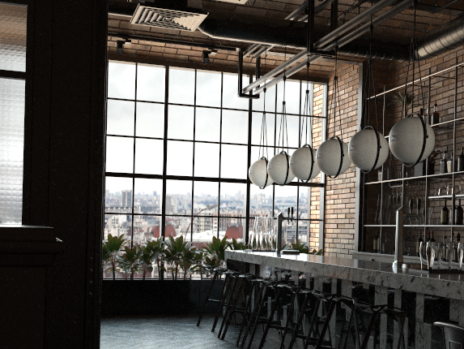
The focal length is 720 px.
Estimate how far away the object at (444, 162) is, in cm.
820.7
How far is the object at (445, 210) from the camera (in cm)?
819.1
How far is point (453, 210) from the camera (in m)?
8.022
